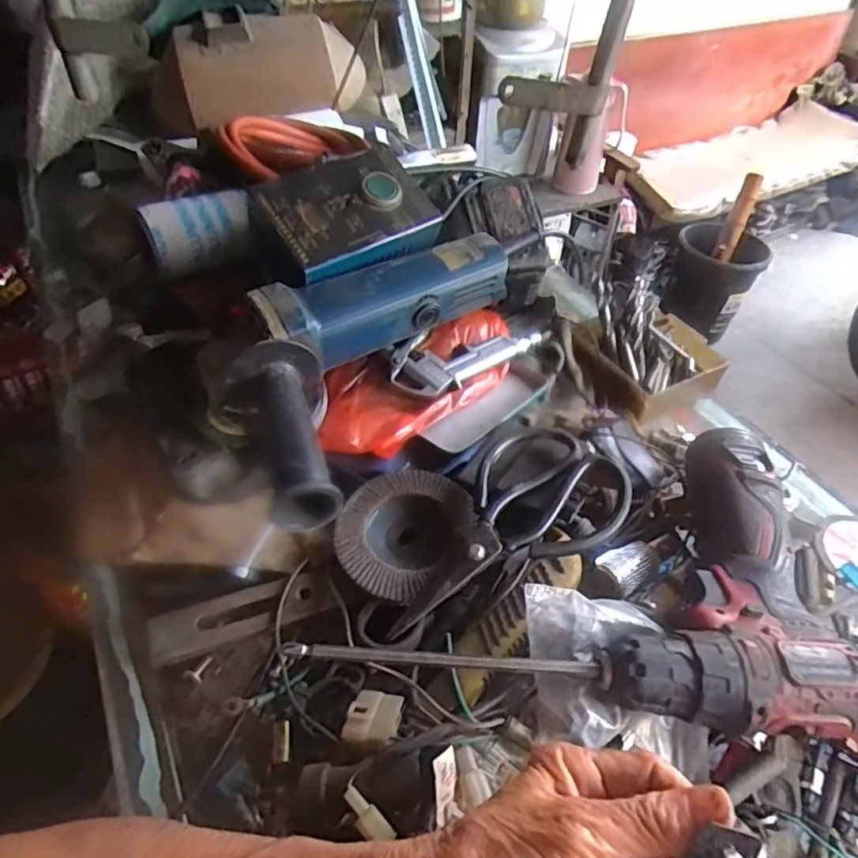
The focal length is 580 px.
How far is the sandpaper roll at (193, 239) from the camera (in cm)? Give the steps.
Endpoints: (146, 243), (249, 218)
Real size: about 10.2 cm
Apparent size = sqrt((249 - 146)^2 + (243 - 218)^2) = 106 px
Depth = focal length * real size / apparent size = 580 * 10.2 / 106 = 55.8 cm
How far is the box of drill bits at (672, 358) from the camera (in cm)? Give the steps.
Endpoints: (576, 364), (727, 364)
Real size: about 13.9 cm
Apparent size = 727 - 576 = 151 px
Depth = focal length * real size / apparent size = 580 * 13.9 / 151 = 53.4 cm
